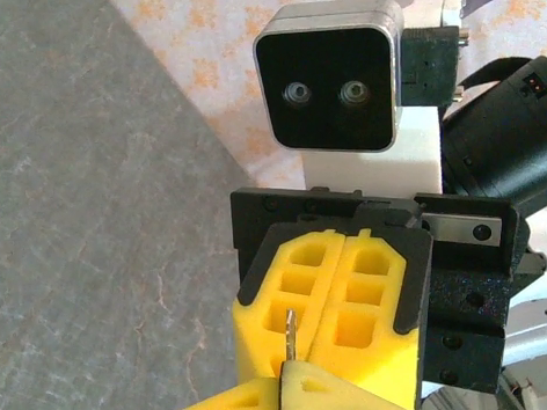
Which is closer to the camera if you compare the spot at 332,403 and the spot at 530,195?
The spot at 332,403.
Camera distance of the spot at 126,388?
0.40 meters.
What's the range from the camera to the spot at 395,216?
0.14 meters.
